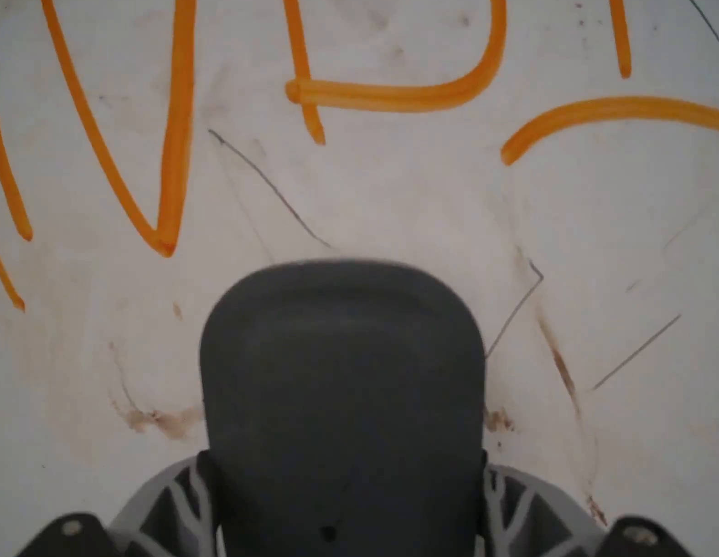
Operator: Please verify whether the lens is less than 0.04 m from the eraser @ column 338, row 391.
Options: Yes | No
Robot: No
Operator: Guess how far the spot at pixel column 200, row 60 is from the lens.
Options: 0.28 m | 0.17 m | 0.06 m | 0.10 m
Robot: 0.10 m
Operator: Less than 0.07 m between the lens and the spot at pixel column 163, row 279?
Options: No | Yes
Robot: No
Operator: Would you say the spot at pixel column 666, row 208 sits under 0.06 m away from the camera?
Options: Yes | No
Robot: No
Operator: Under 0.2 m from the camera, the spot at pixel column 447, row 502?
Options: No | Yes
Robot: Yes
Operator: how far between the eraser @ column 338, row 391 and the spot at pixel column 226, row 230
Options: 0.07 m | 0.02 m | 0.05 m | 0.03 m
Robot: 0.05 m
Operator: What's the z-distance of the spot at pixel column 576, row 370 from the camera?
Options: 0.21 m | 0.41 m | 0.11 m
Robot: 0.11 m
